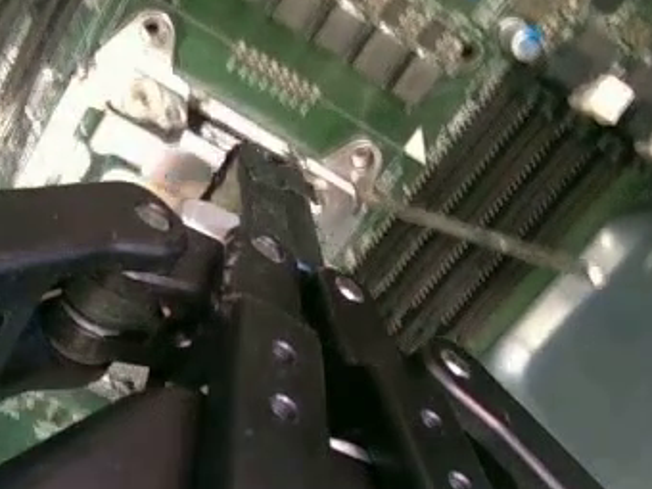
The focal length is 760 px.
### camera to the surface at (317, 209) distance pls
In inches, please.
7.0 in.

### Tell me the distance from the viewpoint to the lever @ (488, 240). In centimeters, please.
19.6 cm.

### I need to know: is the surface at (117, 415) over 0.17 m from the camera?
No.

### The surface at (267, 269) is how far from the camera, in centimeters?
11.8 cm.

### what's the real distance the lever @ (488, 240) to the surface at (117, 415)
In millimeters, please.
135 mm.

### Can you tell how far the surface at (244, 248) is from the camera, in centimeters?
12.0 cm.

